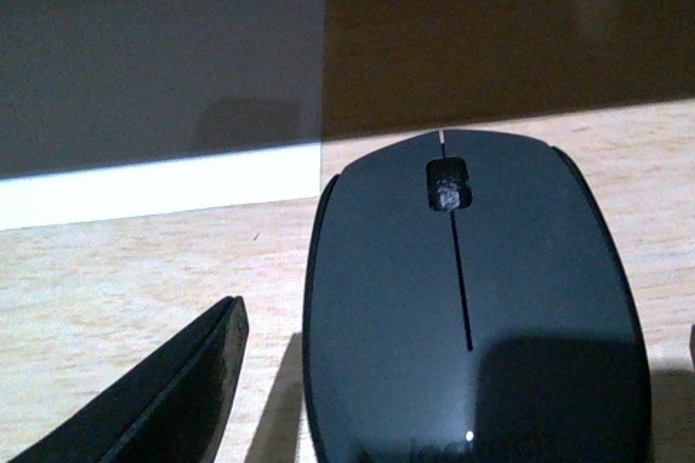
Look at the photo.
**How far should the end effector advance along its axis to be level with the scroll wheel? [metres] Round it.**
about 0.02 meters

**How far apart are the fingertips and the small oval wireless mouse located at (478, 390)? [metres] Round it.**
about 0.02 meters

**For alignment with the scroll wheel, how should the TCP move across and up or down in its own frame? [metres] Round it.**
0.00 meters to the left / 0.02 meters up

